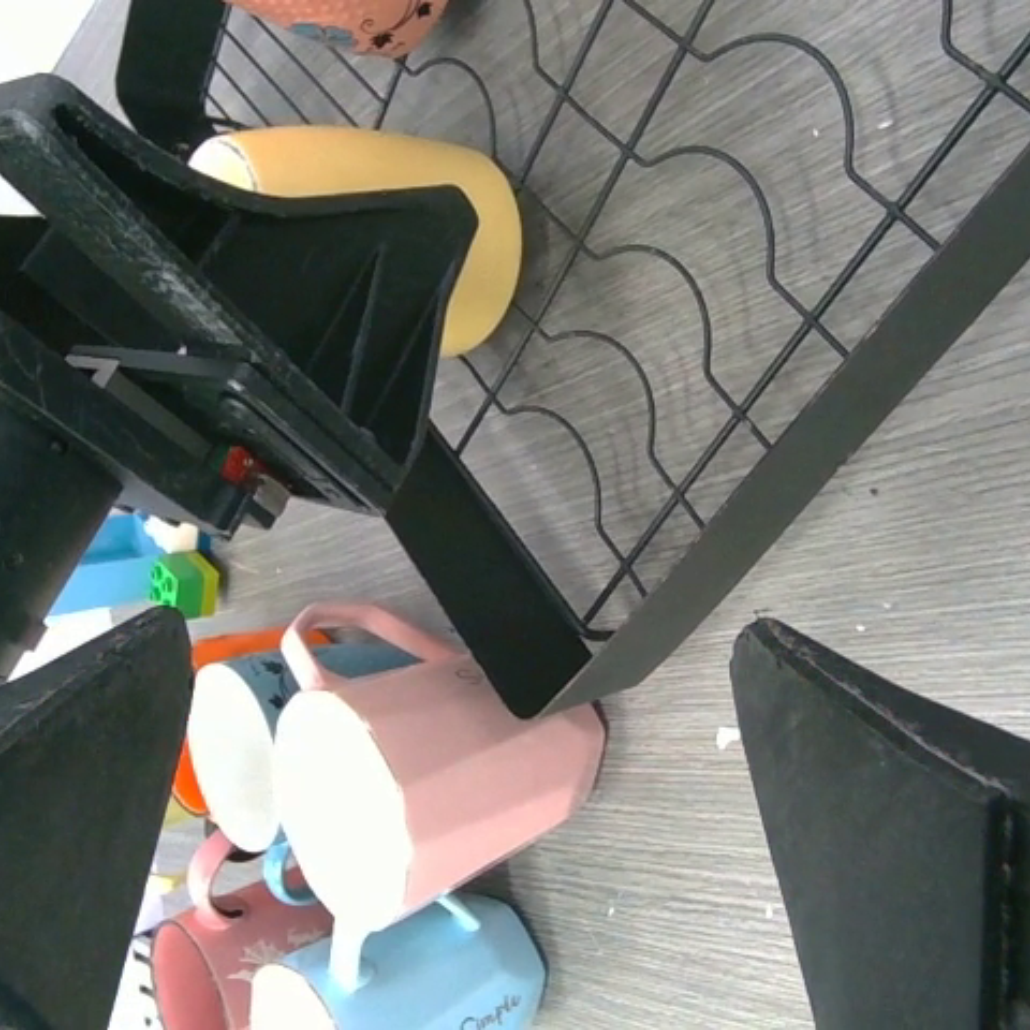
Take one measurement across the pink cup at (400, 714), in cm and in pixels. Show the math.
Real span ≈ 11.7 cm
Edge pixels: (340, 605), (487, 868)
Span in the image = √((487 - 340)² + (868 - 605)²) = 301 px
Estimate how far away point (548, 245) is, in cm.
35.7
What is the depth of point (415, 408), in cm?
20.6
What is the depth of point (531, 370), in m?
0.371
